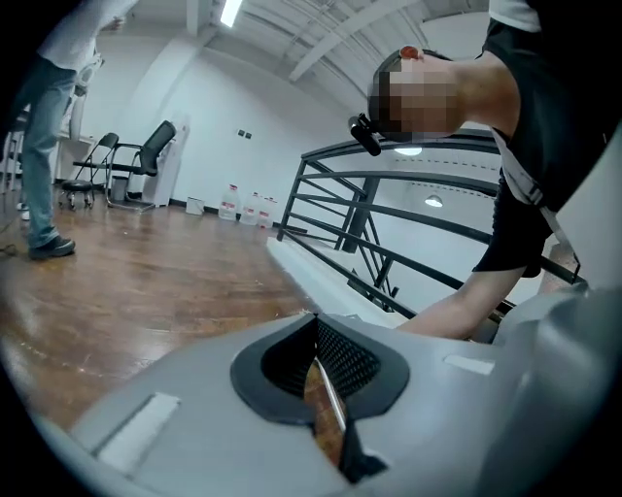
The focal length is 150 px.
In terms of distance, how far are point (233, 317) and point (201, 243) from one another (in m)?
0.766

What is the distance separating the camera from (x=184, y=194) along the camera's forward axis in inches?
66.80

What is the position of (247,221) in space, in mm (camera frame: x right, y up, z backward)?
(-1001, 362, -2126)

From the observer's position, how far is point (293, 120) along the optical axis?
207.2cm

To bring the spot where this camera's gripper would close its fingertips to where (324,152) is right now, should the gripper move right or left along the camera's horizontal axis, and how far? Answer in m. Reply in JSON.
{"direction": "right", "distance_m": 0.077}

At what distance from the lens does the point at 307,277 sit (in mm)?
876

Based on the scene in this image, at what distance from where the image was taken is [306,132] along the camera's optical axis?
2268 mm

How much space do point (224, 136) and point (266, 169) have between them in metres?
0.836

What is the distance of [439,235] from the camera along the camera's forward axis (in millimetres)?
3717

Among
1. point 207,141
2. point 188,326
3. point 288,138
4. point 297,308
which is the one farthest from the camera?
point 288,138

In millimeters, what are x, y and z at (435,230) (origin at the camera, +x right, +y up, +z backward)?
(3876, 466, -3816)

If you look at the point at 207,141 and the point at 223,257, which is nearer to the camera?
the point at 223,257

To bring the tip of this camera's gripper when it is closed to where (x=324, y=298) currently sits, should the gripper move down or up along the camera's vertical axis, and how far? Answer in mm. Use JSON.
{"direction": "down", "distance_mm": 225}

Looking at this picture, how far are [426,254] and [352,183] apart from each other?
405.3 centimetres

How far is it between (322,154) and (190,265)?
1126 millimetres

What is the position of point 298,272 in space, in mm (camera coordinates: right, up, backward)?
(-90, -177, -946)

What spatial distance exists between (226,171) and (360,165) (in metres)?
2.843

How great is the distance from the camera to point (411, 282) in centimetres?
390.1

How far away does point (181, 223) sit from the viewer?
1.134 metres

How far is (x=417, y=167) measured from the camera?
3231 mm

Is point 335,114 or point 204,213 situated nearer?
point 204,213

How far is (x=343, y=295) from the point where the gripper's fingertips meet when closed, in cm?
64.6

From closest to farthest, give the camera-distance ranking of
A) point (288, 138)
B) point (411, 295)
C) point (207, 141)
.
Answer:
point (207, 141) → point (288, 138) → point (411, 295)

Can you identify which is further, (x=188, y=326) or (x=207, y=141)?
(x=207, y=141)

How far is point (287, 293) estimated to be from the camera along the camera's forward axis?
30.03 inches

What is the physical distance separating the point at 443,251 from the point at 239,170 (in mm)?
5536

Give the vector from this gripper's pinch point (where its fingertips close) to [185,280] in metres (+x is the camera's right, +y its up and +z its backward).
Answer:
(-0.581, -0.104, -0.420)
